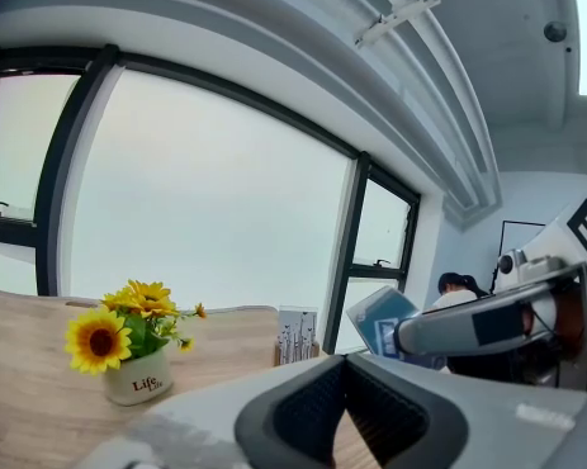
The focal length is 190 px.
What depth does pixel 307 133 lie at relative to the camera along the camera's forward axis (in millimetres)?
1145

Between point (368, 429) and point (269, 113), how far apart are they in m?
1.272

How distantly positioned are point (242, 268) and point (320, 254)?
1.599ft

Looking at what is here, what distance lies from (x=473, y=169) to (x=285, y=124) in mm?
1568

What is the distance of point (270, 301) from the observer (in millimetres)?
1083

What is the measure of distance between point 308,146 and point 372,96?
0.494 m

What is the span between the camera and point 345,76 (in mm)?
874

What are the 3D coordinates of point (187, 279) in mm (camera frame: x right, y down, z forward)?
(-529, 209, 902)

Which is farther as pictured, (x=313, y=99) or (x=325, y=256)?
(x=325, y=256)

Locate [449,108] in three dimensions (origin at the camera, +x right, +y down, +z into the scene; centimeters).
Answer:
(89.3, -81.6, 82.1)

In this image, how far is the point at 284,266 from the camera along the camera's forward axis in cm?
111.6

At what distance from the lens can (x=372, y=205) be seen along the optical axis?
4.540 ft

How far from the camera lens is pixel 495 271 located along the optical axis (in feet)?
4.153

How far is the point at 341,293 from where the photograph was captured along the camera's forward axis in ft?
3.961

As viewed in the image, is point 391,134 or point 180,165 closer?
point 180,165

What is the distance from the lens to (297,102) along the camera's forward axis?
0.967m

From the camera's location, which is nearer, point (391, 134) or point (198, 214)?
point (198, 214)

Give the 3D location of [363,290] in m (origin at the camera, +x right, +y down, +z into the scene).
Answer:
(0.540, 0.445, 1.387)

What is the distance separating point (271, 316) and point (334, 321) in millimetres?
696

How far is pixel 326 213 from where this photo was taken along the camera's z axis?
4.051ft

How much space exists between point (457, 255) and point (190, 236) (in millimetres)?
2506
